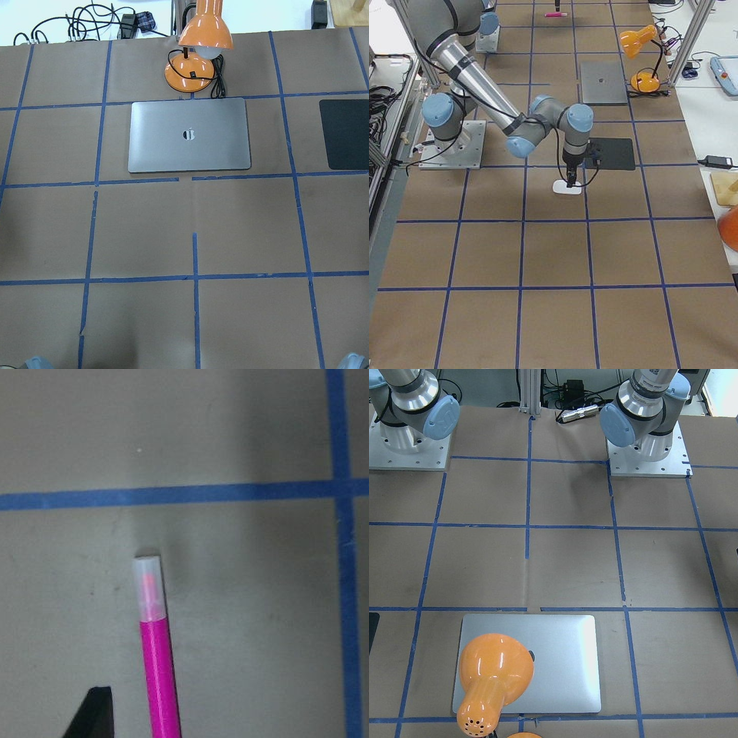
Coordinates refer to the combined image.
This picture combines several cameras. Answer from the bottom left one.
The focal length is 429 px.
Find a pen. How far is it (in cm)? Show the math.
Location: (159, 687)
Edge pixels: (144, 660), (172, 656)
Span in pixels = sqrt((172 - 144)^2 + (660 - 656)^2) = 28 px
Physical span ≈ 1.6 cm
Depth = focal length * physical span / span in pixels = 429 * 1.6 / 28 = 24.5 cm
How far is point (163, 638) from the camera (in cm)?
23.4
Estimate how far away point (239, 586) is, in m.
0.24
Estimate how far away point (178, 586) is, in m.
0.24
